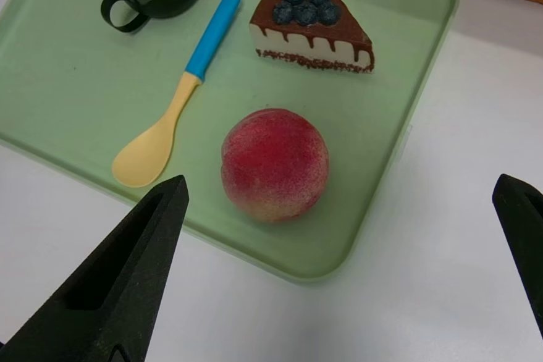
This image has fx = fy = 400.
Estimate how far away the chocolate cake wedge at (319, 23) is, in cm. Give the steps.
Actual size: about 8.0 cm
Edges: (251, 17), (362, 28)
Apparent size = sqrt((362 - 251)^2 + (28 - 17)^2) = 112 px
Distance from the camera = focal length * actual size / apparent size = 400 * 8.0 / 112 = 28.6 cm
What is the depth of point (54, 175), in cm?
33.8
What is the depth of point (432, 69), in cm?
30.8
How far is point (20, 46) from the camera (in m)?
0.368
